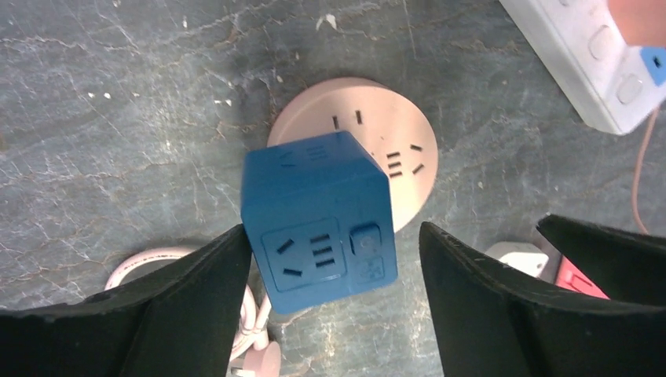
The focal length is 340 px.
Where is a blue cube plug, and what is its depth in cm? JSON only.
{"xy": [315, 196], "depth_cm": 12.9}
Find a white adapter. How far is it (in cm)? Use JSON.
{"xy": [609, 74], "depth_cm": 20.3}
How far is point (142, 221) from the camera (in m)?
0.209
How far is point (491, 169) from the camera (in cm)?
25.2
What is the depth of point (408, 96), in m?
0.213
